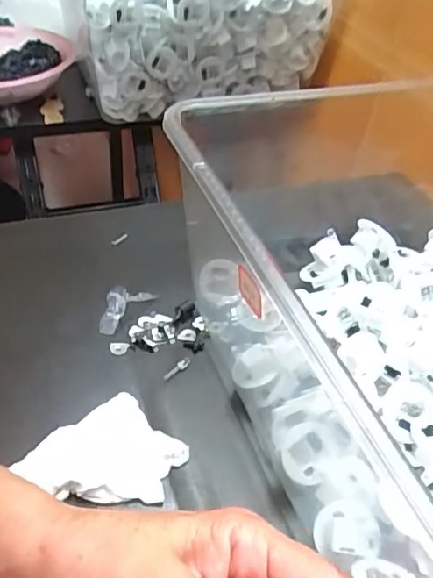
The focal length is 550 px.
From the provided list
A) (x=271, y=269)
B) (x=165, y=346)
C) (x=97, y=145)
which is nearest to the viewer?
(x=271, y=269)

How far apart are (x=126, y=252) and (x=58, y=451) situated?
217mm

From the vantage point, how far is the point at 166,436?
1.080 feet

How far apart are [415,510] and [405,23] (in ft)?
1.72

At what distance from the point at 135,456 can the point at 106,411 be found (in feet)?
0.11

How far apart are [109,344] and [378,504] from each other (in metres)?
0.21

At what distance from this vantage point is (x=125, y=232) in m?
0.49

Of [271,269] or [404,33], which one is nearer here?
[271,269]

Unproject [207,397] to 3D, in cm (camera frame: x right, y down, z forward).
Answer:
(-0.7, 7.4, 36.4)

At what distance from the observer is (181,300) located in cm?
42.3

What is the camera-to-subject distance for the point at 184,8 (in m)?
0.60

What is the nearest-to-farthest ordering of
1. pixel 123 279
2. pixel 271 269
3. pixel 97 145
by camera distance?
pixel 271 269 < pixel 123 279 < pixel 97 145

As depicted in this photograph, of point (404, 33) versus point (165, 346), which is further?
point (404, 33)

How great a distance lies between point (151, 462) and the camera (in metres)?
0.32

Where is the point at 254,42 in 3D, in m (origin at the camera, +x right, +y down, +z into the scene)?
(0.040, -0.269, 0.653)

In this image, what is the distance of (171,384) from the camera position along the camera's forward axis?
14.38 inches

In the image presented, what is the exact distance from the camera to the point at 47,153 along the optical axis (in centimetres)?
182.4

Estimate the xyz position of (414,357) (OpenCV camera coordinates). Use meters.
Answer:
(0.117, 0.042, 0.332)

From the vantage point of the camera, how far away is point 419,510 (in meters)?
0.28

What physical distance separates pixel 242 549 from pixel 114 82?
0.54 m

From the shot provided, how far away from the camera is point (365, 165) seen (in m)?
0.59

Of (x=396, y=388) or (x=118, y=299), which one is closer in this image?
(x=396, y=388)

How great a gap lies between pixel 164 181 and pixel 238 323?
17.88 inches
